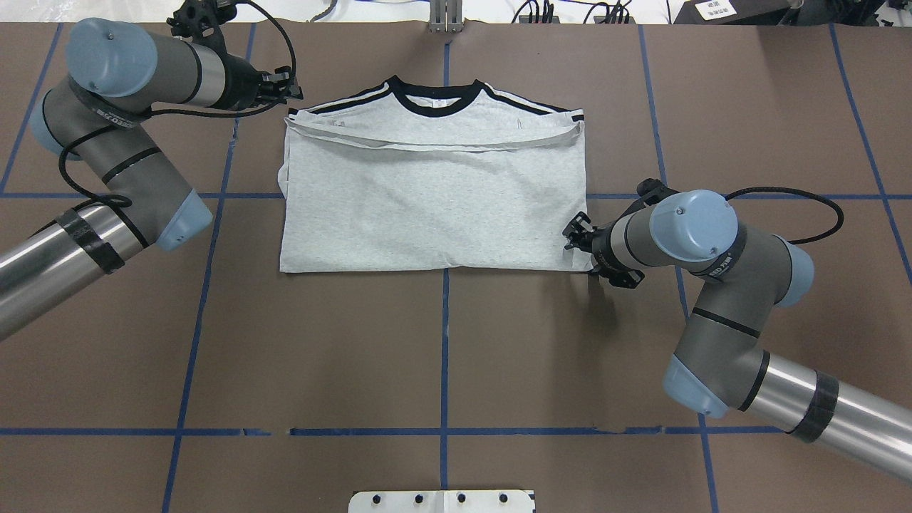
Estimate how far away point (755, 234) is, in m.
0.55
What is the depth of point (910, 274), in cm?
85.7
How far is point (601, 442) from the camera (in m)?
0.76
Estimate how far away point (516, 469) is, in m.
0.74
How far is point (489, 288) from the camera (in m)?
0.84
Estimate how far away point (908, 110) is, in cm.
97.7
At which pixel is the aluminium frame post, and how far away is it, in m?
(446, 16), 0.992 m
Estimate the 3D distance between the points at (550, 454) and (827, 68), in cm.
94.8
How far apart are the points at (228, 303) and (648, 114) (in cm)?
84.4
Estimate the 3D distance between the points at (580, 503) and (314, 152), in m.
0.72
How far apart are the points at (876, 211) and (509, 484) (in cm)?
81.2
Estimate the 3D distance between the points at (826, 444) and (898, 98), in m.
0.84
